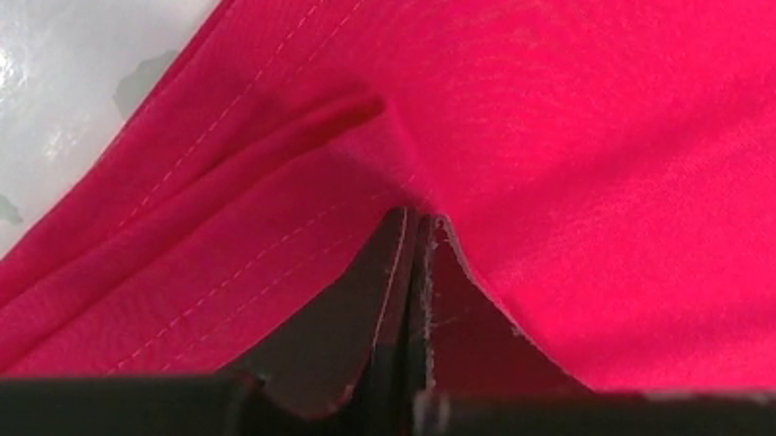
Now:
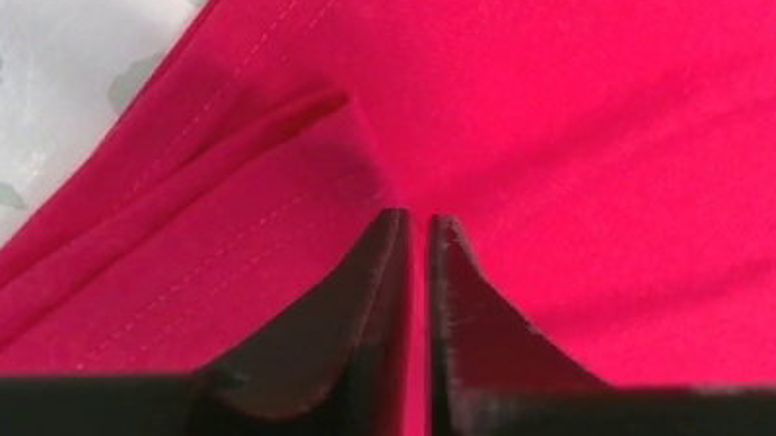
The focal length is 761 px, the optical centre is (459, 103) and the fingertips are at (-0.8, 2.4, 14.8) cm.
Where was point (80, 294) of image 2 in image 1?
[80, 320]
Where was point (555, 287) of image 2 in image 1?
[605, 312]
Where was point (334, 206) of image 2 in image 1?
[364, 222]
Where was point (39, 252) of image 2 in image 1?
[38, 271]
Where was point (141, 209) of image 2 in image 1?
[150, 225]
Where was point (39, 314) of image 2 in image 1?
[37, 340]
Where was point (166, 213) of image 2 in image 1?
[177, 230]
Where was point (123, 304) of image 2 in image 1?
[131, 328]
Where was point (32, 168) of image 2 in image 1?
[29, 178]
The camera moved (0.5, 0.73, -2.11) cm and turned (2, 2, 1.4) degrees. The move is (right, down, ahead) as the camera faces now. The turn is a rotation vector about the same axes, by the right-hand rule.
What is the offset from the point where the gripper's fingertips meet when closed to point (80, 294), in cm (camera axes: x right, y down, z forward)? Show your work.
Match in image 1: (80, 320)
Lens distortion: small
With the camera's turn undone = (80, 320) rotated by (-2, -2, -1.4) degrees = (48, 363)
Shift in y = 363 - 294 = 69 px
Pixels from centre = 363 - 103 = 260 px
Depth = (focal length · move down - pixels from centre · move ahead) / shift = (761 · 0.73 - 260 · (-2.11)) / 69 = (555.53 - (-548.6)) / 69 = 1104.13 / 69 = 16.0 cm
Right of the camera = (x - centre x) · depth / focal length = (80 - 459) · 16.0 / 761 = -8.0 cm
Down from the camera = (y - centre y) · depth / focal length = (294 - 103) · 16.0 / 761 = 4.0 cm
From the fingertips = (right, down, depth) - fingertips = (-8.0, 4.0, 16.0) - (-0.8, 2.4, 14.8) = (-7.2, 1.6, 1.2) cm
Between the fingers? no
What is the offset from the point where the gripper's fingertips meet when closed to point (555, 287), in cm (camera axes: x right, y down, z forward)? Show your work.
Match in image 1: (605, 312)
Lens distortion: small
With the camera's turn undone = (605, 312) rotated by (-2, -2, -1.4) degrees = (584, 336)
Shift in y = 336 - 287 = 49 px
Pixels from centre = 336 - 103 = 233 px
Depth = (focal length · move down - pixels from centre · move ahead) / shift = (761 · 0.73 - 233 · (-2.11)) / 49 = (555.53 - (-491.63)) / 49 = 1047.16 / 49 = 21.4 cm
Right of the camera = (x - centre x) · depth / focal length = (555 - 459) · 21.4 / 761 = 2.7 cm
Down from the camera = (y - centre y) · depth / focal length = (287 - 103) · 21.4 / 761 = 5.2 cm
From the fingertips = (right, down, depth) - fingertips = (2.7, 5.2, 21.4) - (-0.8, 2.4, 14.8) = (3.5, 2.8, 6.6) cm
Between the fingers? no
